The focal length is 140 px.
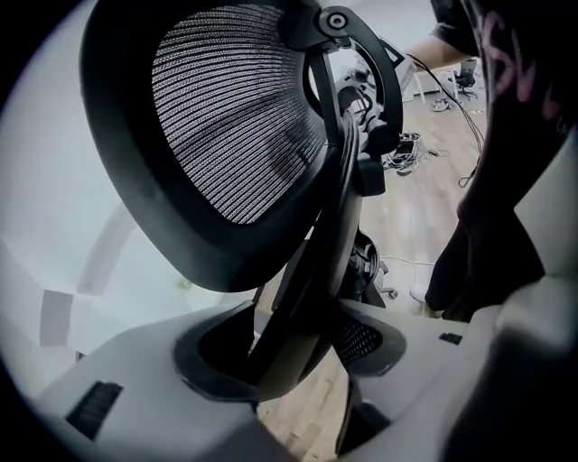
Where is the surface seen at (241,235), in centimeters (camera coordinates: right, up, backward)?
(-3.7, -0.3, -10.1)

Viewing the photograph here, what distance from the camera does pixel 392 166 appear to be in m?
1.294

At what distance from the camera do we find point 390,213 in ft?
3.503

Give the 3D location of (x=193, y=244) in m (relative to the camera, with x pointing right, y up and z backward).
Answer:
(-0.072, -0.010, -0.090)

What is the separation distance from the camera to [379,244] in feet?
3.246

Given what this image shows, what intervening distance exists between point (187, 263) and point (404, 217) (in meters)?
1.395

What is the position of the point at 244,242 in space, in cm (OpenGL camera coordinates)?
(-3.5, -0.9, -10.2)

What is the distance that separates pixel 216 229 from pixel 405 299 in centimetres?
111.7

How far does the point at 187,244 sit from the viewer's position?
90mm

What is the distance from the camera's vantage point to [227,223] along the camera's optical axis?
0.321ft

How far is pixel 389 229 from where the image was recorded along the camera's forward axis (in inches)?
39.54

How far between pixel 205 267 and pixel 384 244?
1210 mm

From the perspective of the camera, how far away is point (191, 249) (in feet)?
0.302

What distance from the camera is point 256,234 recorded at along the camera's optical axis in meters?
0.105

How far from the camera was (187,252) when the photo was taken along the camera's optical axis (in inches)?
3.66

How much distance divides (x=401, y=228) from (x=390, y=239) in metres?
0.140
